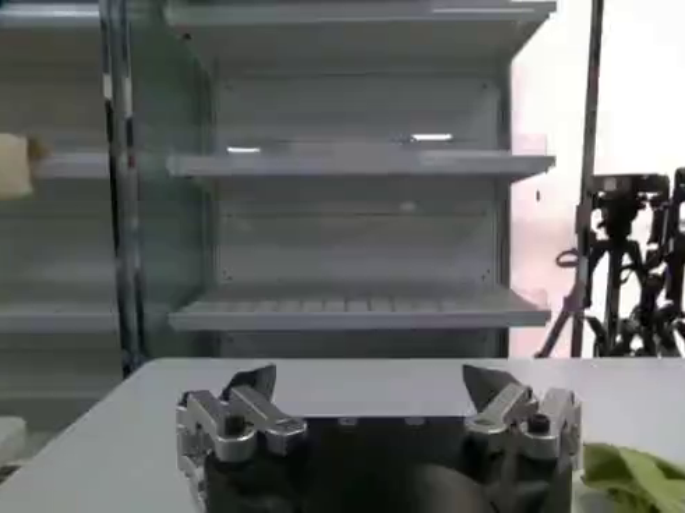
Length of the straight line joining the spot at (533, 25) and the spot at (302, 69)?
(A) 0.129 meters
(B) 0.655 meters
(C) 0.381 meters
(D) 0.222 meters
B
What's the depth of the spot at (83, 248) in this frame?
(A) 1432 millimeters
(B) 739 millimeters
A
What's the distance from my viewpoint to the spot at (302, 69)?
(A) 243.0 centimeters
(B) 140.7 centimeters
B
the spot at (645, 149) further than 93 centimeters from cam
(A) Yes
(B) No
A
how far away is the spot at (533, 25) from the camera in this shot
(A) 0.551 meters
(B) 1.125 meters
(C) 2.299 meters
B
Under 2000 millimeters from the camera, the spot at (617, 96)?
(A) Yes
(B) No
A
